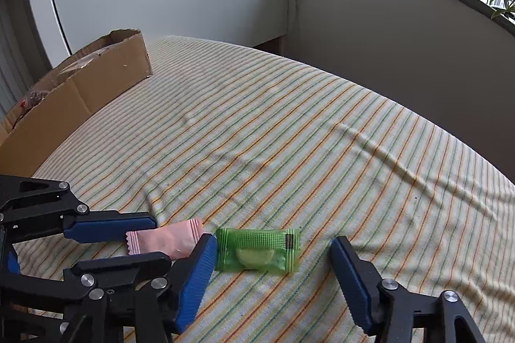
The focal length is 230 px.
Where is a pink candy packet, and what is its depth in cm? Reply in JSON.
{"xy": [163, 239], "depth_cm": 11.6}
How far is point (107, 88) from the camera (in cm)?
19.0
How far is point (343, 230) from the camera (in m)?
0.120
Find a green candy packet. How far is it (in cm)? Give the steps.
Location: (257, 251)
Edges: (257, 229), (257, 271)
Apparent size = 271 - 229 = 42 px
Real size: about 2.2 cm
Distance from the camera = focal length * real size / apparent size = 230 * 2.2 / 42 = 12.0 cm
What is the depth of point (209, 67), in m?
0.232
